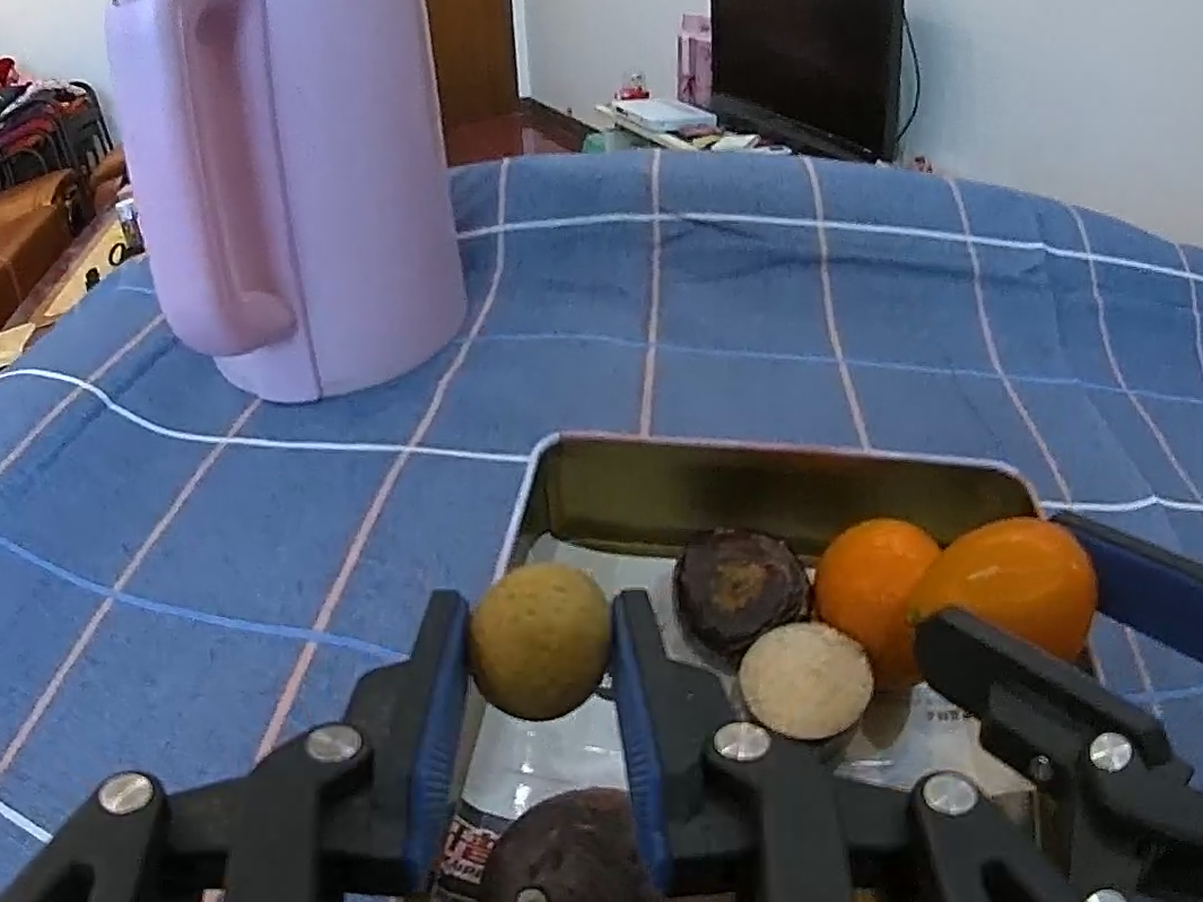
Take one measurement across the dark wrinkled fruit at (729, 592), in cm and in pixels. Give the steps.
Real size ≈ 3.5 cm
Edge pixels: (683, 625), (790, 550)
Size in the image = √((790 − 683)² + (625 − 550)²) = 131 px
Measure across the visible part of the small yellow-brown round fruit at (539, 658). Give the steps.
Real size ≈ 2.6 cm
Edge pixels: (539, 563), (539, 721)
Size in the image = 721 − 563 = 158 px
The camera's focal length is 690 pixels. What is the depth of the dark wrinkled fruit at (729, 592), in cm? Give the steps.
Distance from the camera = focal length × real size ÷ size in the image = 690 × 3.5 ÷ 131 = 18.4 cm
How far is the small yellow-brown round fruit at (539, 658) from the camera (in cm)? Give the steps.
Distance from the camera = focal length × real size ÷ size in the image = 690 × 2.6 ÷ 158 = 11.4 cm
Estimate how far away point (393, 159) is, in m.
0.268
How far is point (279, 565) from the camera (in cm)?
22.0
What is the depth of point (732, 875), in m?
0.065
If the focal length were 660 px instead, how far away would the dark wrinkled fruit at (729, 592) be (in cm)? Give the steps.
Distance from the camera = focal length × real size ÷ size in the image = 660 × 3.5 ÷ 131 = 17.6 cm
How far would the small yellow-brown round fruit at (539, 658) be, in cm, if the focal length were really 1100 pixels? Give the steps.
Distance from the camera = focal length × real size ÷ size in the image = 1100 × 2.6 ÷ 158 = 18.1 cm
